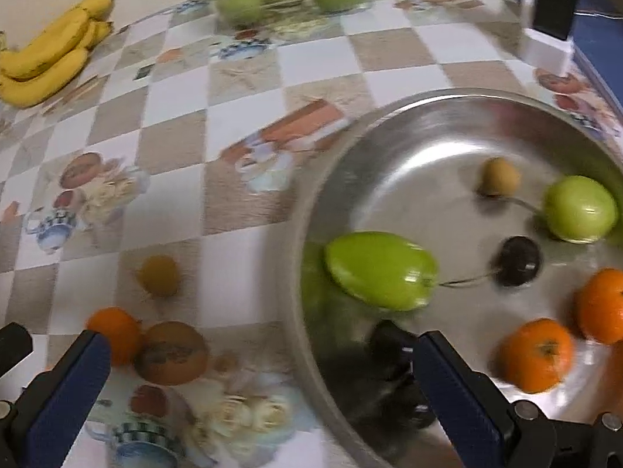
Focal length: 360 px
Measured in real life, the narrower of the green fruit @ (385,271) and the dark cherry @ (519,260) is the dark cherry.
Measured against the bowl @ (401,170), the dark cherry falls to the right in the image.
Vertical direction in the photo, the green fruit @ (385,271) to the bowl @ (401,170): up.
